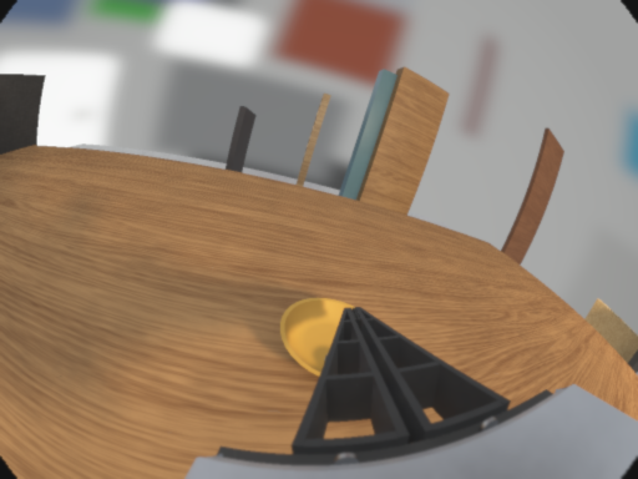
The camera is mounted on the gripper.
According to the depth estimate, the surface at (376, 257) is 336 mm from the camera.
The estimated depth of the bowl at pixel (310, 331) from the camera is 164 mm.
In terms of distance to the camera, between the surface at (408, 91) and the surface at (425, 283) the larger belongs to the surface at (408, 91).
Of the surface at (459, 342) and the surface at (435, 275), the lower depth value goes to the surface at (459, 342).
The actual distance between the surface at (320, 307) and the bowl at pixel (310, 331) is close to 24 mm.
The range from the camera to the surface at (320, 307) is 183 mm.
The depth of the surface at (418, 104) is 1415 mm.
